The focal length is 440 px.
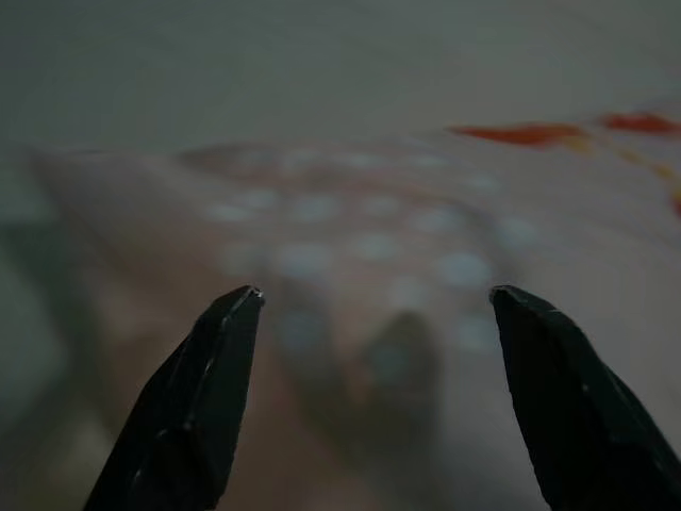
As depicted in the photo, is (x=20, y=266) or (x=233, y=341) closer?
(x=233, y=341)

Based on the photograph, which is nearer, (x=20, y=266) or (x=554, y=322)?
(x=554, y=322)

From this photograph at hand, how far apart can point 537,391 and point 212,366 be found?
6.2 cm

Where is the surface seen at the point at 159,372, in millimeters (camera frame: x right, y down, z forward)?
(-32, 20, 74)

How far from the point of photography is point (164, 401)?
0.070 metres

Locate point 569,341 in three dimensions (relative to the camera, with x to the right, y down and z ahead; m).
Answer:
(0.042, 0.016, 0.081)

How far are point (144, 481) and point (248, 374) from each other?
0.037 metres

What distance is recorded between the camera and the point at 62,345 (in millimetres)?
177

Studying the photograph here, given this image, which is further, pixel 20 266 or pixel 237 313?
pixel 20 266

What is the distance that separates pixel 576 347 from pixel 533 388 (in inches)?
0.51

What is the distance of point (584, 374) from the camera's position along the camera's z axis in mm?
74

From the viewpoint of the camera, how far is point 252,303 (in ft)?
0.331

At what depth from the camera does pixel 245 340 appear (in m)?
0.094

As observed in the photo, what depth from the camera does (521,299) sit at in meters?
0.100

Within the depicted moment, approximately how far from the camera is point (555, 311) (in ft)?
0.298

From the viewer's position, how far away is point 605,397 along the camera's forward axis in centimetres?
7.0

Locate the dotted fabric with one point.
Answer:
[363, 257]
